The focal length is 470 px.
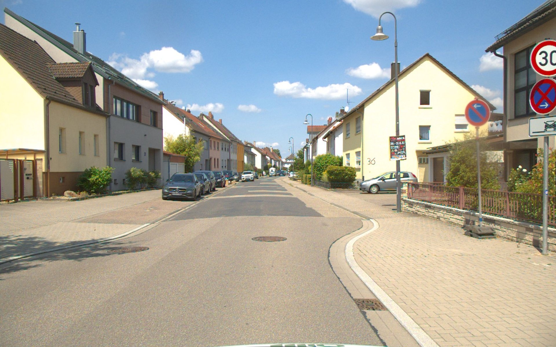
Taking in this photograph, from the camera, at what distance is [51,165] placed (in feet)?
81.9

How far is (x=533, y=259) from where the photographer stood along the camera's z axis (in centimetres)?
791

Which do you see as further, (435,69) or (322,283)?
(435,69)

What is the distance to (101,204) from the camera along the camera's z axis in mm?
22290

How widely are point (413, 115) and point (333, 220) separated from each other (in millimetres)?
25665

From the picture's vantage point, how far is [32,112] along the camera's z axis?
2440cm

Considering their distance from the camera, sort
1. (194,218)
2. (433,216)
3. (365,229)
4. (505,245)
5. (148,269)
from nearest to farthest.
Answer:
(148,269), (505,245), (365,229), (433,216), (194,218)

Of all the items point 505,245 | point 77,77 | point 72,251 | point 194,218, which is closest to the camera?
point 505,245

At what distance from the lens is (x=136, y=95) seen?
3939 cm

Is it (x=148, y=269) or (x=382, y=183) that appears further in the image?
(x=382, y=183)

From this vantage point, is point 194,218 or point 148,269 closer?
point 148,269

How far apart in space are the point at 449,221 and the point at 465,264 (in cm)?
593

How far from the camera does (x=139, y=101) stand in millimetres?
40197

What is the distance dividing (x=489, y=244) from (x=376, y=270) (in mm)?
3469

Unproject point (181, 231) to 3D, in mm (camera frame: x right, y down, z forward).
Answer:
(-2798, 1599, 12926)

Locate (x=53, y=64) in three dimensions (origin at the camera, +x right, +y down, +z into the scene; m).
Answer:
(-16.07, -7.10, 32.73)

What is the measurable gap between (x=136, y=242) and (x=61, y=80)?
22.0m

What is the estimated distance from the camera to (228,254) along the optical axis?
29.1ft

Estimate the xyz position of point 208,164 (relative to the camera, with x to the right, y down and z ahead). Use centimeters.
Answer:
(-1104, -90, 6986)

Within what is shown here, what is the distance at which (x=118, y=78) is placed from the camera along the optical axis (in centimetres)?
3913

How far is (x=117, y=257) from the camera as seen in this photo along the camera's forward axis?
9016mm

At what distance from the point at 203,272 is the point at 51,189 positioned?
21.0m

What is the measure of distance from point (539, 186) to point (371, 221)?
5800 mm
